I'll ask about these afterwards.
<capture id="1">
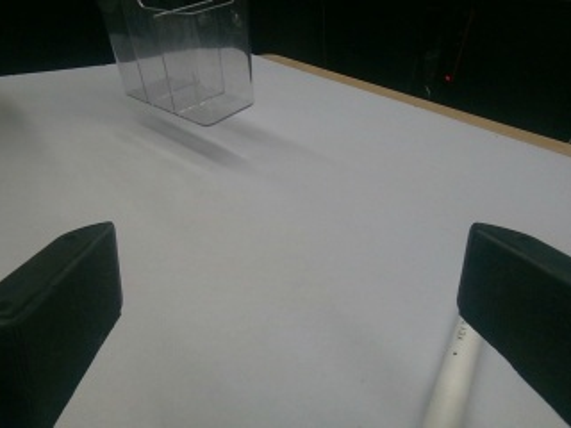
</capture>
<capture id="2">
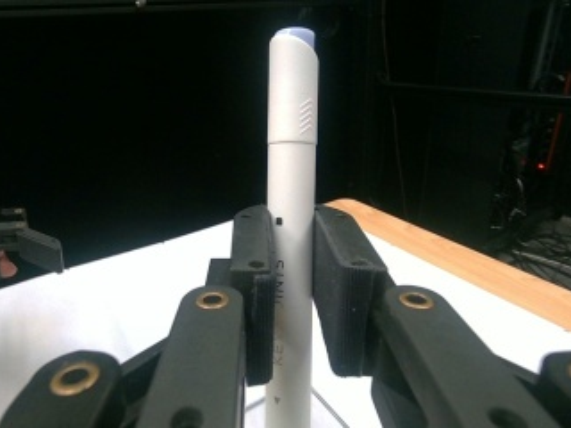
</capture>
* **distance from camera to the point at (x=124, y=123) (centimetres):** 83
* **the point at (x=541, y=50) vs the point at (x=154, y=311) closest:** point at (x=154, y=311)
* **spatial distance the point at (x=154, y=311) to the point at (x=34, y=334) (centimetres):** 12
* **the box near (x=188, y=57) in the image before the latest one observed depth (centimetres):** 29
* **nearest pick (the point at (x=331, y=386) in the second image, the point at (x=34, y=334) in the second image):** point at (x=331, y=386) in the second image
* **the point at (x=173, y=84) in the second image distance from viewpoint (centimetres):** 88
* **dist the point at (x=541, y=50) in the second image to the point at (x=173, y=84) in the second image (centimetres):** 155
